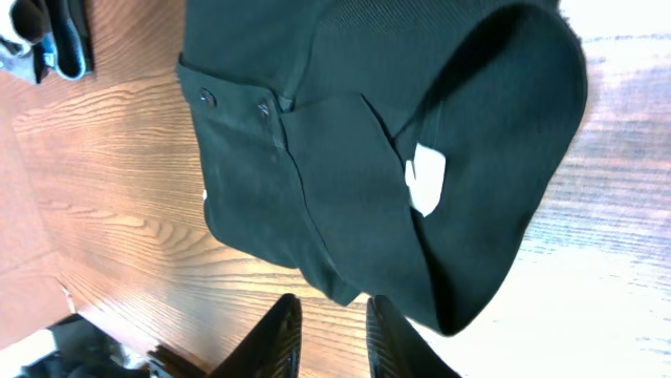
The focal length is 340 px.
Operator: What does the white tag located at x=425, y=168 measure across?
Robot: 18 mm
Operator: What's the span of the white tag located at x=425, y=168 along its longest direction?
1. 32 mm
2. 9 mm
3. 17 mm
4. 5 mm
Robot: 1
